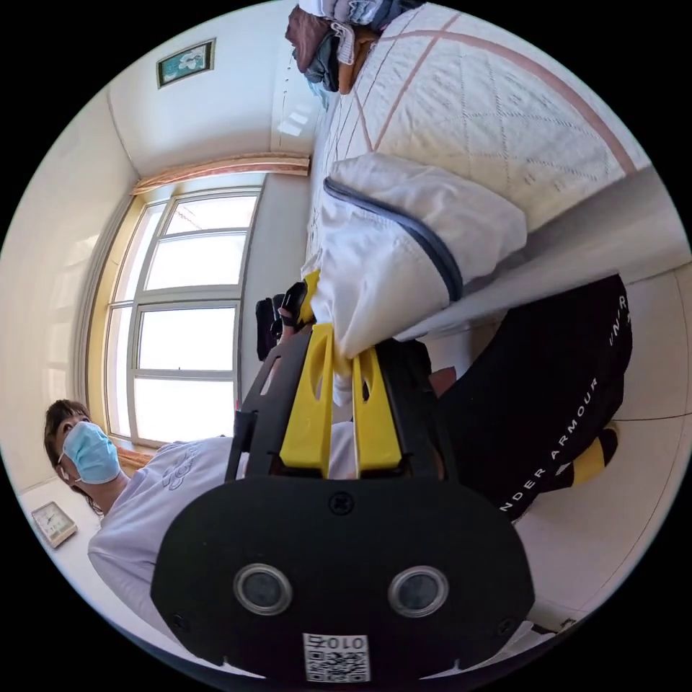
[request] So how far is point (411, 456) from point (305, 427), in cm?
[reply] 3.8 cm
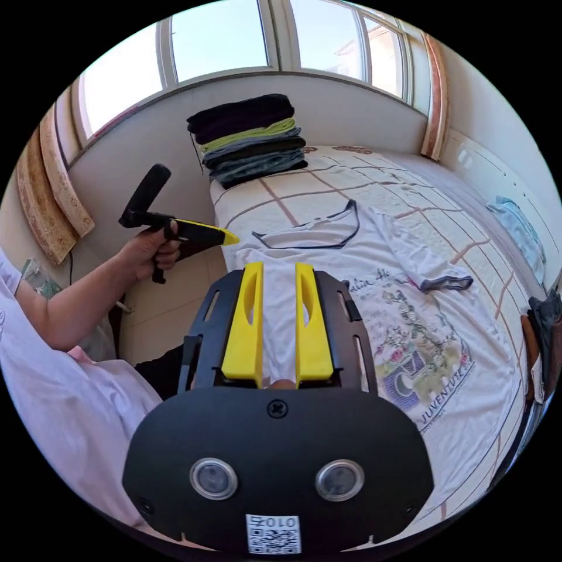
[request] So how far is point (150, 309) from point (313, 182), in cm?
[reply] 136.5 cm
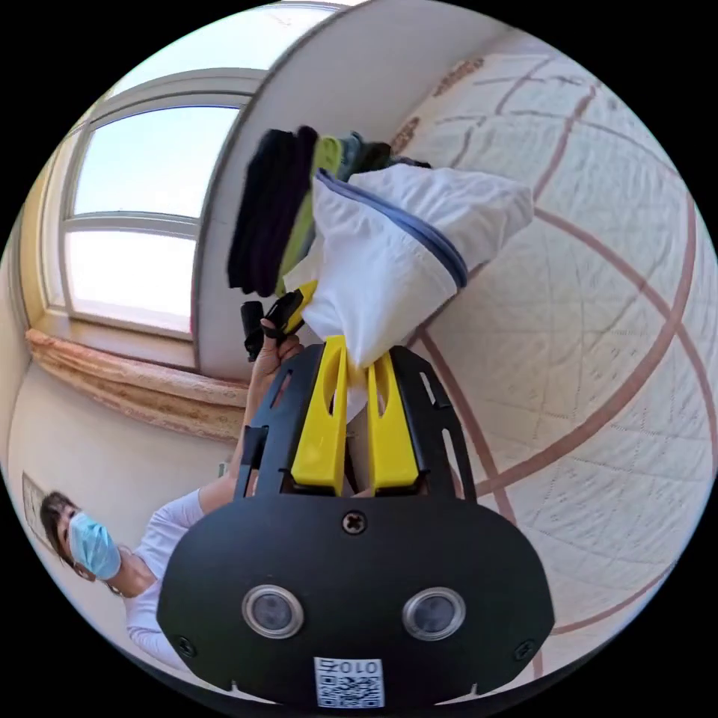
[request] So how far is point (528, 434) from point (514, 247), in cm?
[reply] 24.1 cm
